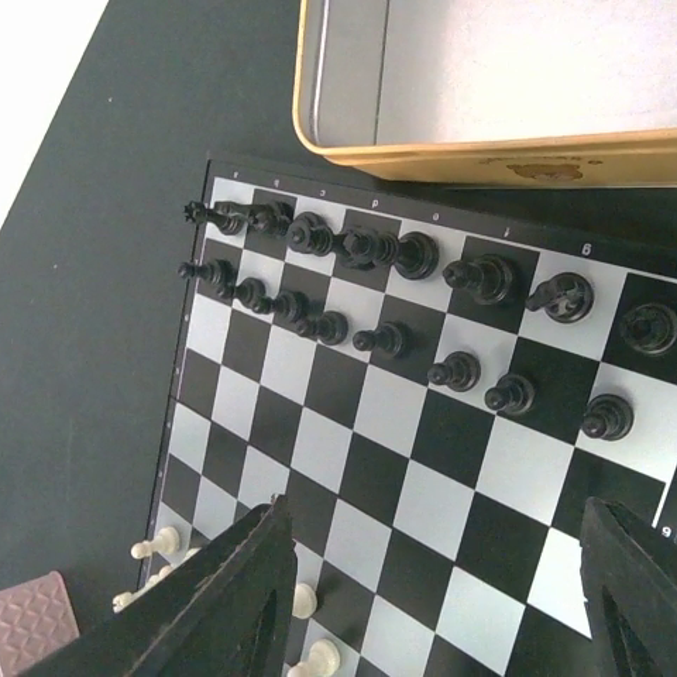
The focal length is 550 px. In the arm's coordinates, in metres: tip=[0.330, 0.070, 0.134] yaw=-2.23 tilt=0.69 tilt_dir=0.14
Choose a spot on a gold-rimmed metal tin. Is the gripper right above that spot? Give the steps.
Gold-rimmed metal tin: pixel (581, 85)
Going straight down, the gripper lands at: (600, 438)
Offset right in the image ≈ -0.007 m
Offset up in the image ≈ 0.129 m
Image right, in the arm's axes = (cos(yaw), sin(yaw)) = (cos(-2.23), sin(-2.23)) = (-0.612, -0.790)
Image up, in the arm's axes = (-sin(yaw), cos(yaw)) = (0.790, -0.612)
Move = offset right × image right + offset up × image up = -0.007 × (-0.612, -0.790) + 0.129 × (0.790, -0.612) = (0.106, -0.073) m
Goal = tip + move = (0.330, 0.070) + (0.106, -0.073) = (0.436, -0.003) m
Length of the move = √(0.106² + (-0.073)²) = 0.129 m
Lined up (within 0.02 m)? 0.129 ≥ 0.02, so no
